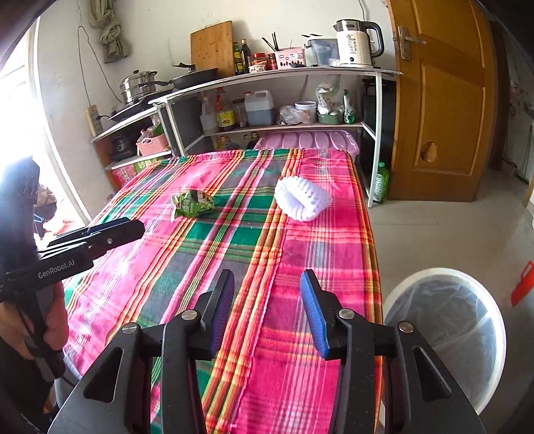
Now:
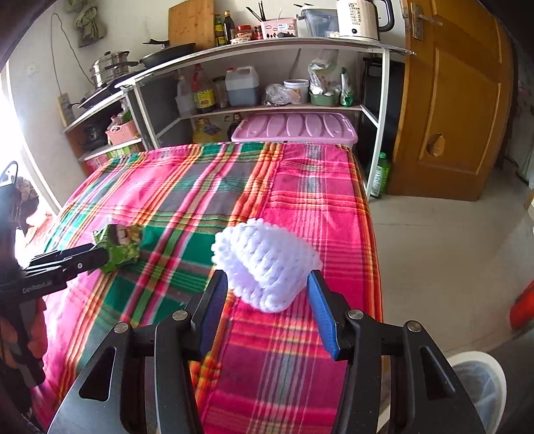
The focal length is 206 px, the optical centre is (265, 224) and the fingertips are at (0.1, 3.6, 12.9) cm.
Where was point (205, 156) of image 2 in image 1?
[247, 157]
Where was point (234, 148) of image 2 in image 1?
[269, 152]
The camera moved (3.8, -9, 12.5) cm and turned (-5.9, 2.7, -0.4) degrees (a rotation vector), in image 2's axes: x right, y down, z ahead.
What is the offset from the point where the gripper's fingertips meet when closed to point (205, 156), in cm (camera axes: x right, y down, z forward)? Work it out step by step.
Match in image 1: (247, 157)
Lens distortion: too large to triangulate
Depth by eye ≈ 32.0 cm
Right of the camera ≈ -10.1 cm
Down from the camera ≈ -11.4 cm
Offset = (right, down, depth) − fingertips = (-10.1, -11.4, 32.0) − (0.1, 3.6, 12.9) = (-10.2, -15.0, 19.1) cm
Between the fingers? no
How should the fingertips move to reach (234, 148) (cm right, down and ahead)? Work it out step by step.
Match in image 1: (269, 152)
Lens distortion: too large to triangulate
Depth by eye ≈ 31.6 cm
Right of the camera ≈ -5.0 cm
Down from the camera ≈ -12.4 cm
Offset = (right, down, depth) − fingertips = (-5.0, -12.4, 31.6) − (0.1, 3.6, 12.9) = (-5.1, -16.0, 18.7) cm
Between the fingers? no
